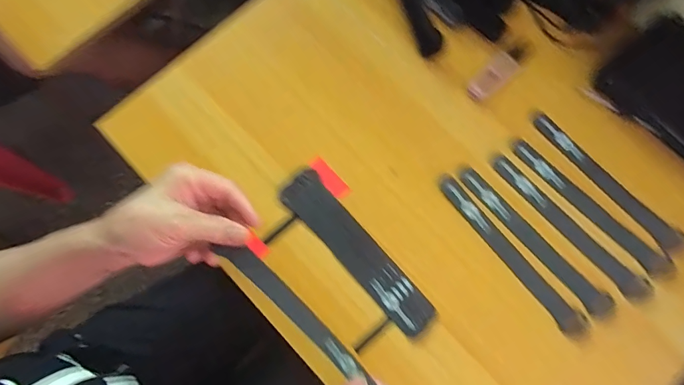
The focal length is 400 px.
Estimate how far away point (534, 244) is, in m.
0.398
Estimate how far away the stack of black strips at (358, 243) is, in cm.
40.5
